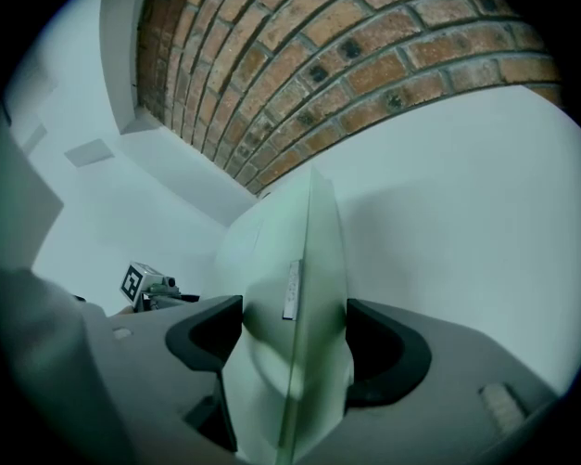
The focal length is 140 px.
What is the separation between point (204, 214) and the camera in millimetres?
550

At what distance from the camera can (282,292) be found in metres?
0.08

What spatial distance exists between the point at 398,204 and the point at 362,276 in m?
0.10

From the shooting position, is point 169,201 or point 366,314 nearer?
point 366,314

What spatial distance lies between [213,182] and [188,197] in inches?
4.70

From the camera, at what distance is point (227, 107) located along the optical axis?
28.1cm

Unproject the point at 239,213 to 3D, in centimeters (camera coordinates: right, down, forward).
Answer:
(-22.7, -8.6, 59.9)

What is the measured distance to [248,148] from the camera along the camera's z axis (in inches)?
15.52

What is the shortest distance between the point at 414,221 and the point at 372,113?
0.23 metres

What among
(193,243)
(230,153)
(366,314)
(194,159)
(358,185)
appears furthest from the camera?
(193,243)

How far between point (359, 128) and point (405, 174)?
0.17 m

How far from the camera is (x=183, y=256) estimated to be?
0.54 m

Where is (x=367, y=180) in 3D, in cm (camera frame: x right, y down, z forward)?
(12.0, -8.1, 19.4)

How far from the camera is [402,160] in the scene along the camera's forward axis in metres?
0.15

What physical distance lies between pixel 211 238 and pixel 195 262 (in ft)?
0.45

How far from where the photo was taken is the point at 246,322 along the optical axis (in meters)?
0.09

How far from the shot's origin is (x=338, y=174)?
0.823ft

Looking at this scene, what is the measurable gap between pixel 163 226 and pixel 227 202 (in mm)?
310

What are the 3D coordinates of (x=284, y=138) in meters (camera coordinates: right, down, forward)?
(-0.015, -0.247, 0.328)

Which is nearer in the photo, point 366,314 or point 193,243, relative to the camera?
point 366,314

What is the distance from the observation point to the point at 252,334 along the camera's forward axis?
0.267 feet

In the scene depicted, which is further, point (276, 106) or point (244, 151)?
point (244, 151)

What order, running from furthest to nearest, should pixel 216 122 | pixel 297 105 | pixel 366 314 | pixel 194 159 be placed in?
pixel 194 159 > pixel 216 122 > pixel 297 105 > pixel 366 314
